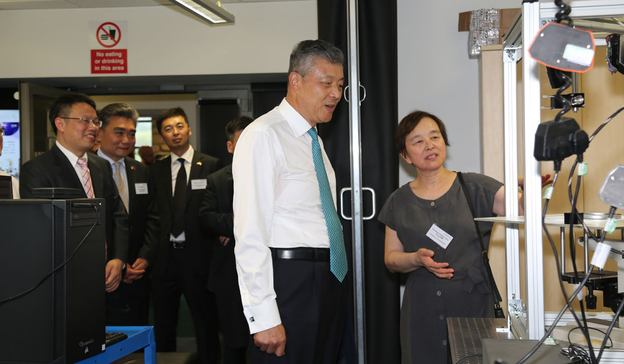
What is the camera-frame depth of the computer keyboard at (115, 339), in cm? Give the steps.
Edges: (105, 344), (127, 335)
Physical span across the line of sight ≈ 8.8 cm
Span in pixels = √((127 - 105)² + (344 - 335)²) = 24 px
Focal length ≈ 510 px
Distance = focal length · physical span / span in pixels = 510 · 8.8 / 24 = 187.0 cm
